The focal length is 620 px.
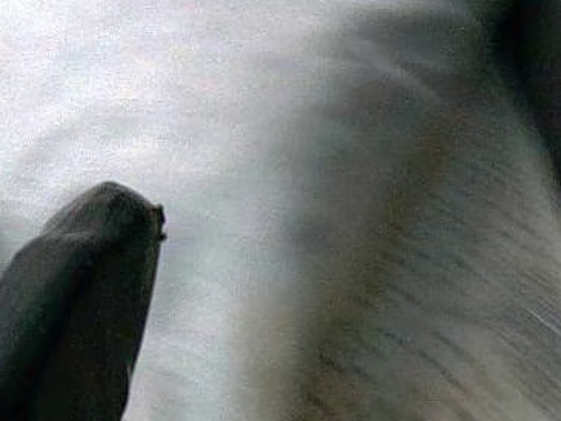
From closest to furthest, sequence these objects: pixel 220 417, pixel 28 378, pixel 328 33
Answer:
pixel 28 378 → pixel 220 417 → pixel 328 33

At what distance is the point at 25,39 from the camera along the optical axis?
266mm

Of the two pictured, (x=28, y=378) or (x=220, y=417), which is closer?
(x=28, y=378)

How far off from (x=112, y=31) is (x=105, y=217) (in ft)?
0.659

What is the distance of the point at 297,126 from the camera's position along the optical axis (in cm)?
23.7

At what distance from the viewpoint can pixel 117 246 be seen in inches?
3.18

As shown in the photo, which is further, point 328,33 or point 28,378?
point 328,33

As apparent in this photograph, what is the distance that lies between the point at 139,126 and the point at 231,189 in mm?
47

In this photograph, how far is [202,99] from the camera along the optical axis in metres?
0.242

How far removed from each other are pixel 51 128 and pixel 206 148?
0.207 ft

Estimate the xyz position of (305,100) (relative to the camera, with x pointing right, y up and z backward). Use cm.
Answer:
(1.0, 4.3, -24.6)

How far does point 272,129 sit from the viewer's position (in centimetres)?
23.5

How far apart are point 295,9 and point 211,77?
0.209ft

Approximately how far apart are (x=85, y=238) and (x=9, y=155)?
188 millimetres

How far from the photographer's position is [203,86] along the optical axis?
0.246 meters

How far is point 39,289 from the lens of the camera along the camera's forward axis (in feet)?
0.225

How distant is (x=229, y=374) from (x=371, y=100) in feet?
0.417

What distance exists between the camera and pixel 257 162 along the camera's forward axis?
0.225 meters

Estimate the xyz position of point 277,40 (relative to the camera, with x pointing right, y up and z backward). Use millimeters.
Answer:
(-1, 73, -268)

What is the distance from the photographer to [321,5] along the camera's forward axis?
0.290m

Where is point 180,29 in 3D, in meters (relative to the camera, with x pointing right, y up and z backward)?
(-0.042, 0.077, -0.266)

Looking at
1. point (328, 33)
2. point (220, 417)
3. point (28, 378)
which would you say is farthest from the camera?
point (328, 33)
